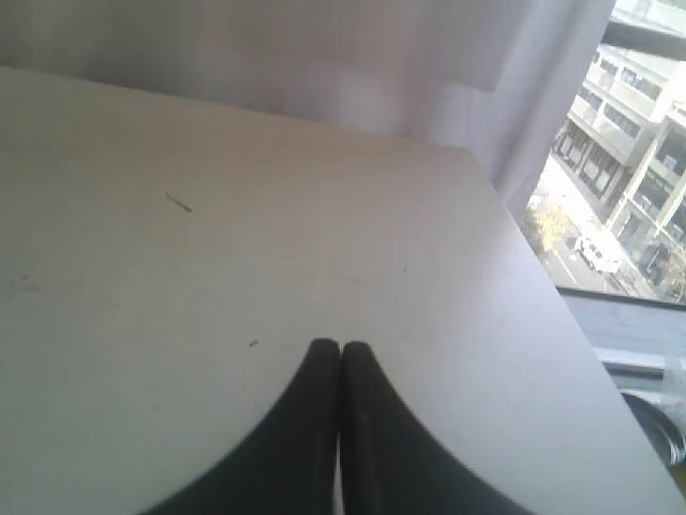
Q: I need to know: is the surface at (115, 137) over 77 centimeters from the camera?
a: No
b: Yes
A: a
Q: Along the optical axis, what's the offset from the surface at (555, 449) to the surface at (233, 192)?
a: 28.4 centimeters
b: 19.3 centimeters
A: b
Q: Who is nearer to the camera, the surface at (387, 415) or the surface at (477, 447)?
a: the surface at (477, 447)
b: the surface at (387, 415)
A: b
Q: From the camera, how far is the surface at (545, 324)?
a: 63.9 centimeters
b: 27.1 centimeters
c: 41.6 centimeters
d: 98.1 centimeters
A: c
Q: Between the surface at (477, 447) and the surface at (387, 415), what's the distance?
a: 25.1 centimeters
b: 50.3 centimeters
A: a
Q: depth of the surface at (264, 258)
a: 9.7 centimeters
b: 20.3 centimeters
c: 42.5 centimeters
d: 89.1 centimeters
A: c
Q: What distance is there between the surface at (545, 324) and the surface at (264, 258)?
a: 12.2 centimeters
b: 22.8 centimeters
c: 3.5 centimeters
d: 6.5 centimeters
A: b
